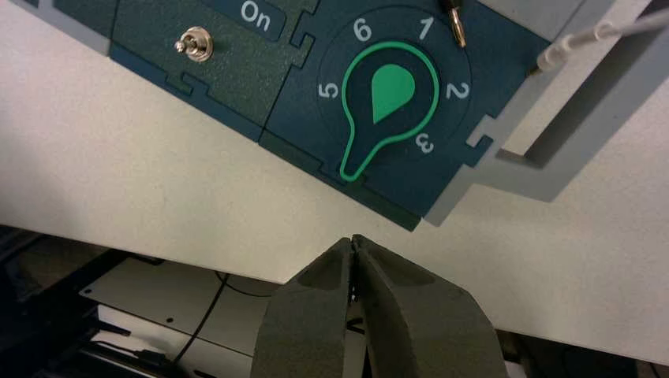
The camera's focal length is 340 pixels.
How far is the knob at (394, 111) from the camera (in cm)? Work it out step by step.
Real size ≈ 4.0 cm
Edges: (343, 110), (435, 112)
Size in pixels = √((435 - 343)² + (112 - 110)²) = 92 px
Distance = focal length · real size / size in pixels = 340 · 4.0 / 92 = 14.8 cm
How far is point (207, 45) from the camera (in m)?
0.171
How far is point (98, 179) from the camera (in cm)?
33.4
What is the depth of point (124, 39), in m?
0.183
